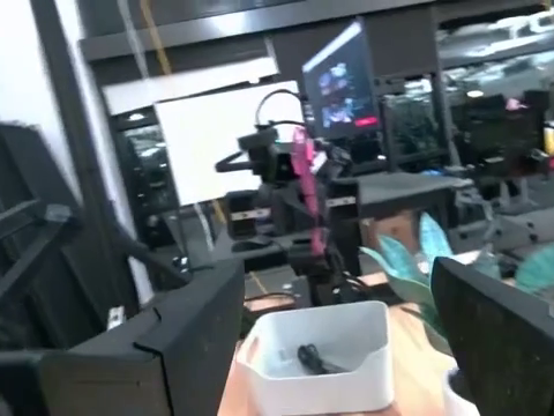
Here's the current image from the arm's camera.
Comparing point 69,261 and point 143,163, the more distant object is point 143,163.
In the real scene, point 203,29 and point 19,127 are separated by 5 feet, point to point.
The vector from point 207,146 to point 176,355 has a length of 11 feet.
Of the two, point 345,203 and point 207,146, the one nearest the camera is point 345,203.
